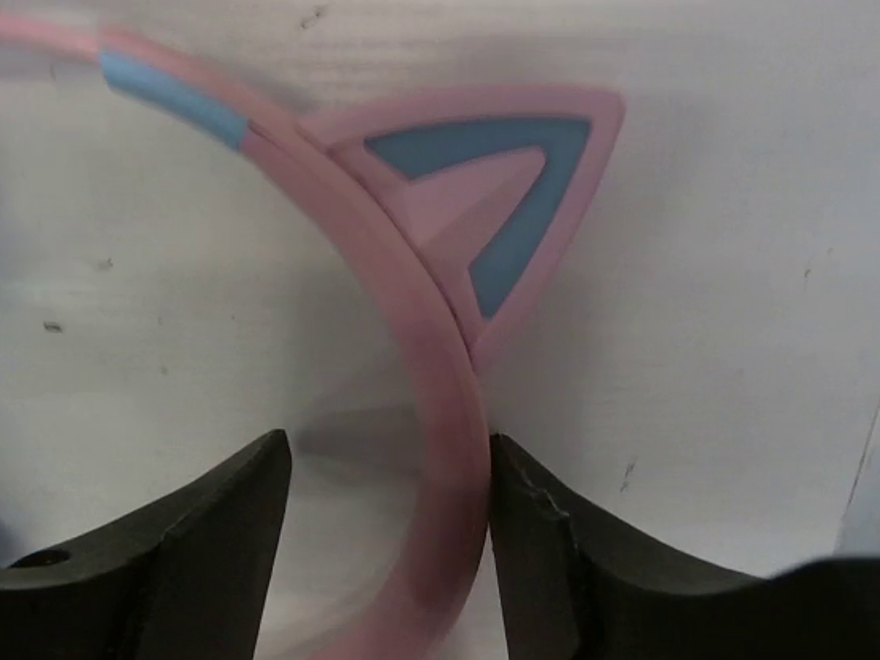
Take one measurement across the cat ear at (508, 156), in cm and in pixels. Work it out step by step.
Physical size ≈ 3.9 cm
Opposite edges: (404, 234), (599, 90)
Size in pixels = √((599 − 404)² + (234 − 90)²) = 242 px
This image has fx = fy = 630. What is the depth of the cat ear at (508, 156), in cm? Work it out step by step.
Depth = focal length × physical size / size in pixels = 630 × 3.9 / 242 = 10.2 cm
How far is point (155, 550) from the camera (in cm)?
8.0
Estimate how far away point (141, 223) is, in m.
0.135
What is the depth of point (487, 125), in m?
0.102
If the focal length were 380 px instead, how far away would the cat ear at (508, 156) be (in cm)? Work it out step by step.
Depth = focal length × physical size / size in pixels = 380 × 3.9 / 242 = 6.1 cm
